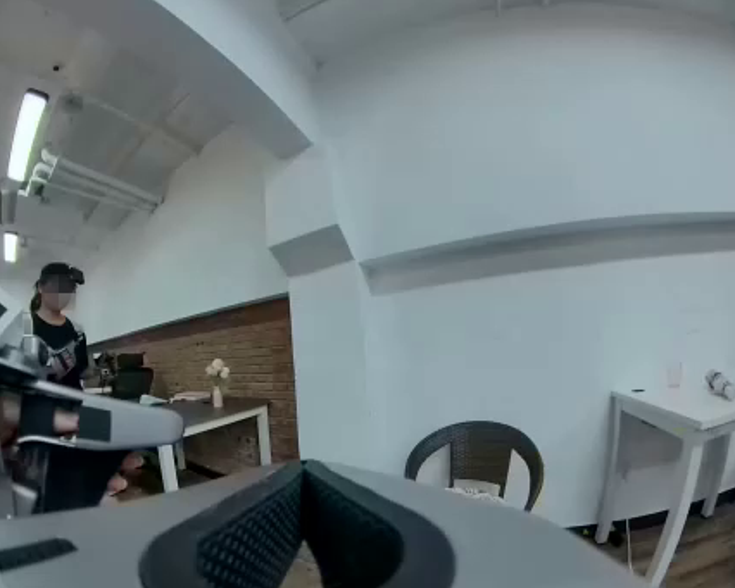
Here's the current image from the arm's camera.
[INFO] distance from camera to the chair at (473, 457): 1.04 meters.
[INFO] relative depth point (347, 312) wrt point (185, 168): -0.97 meters.
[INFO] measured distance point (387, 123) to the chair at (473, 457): 1.75 meters.
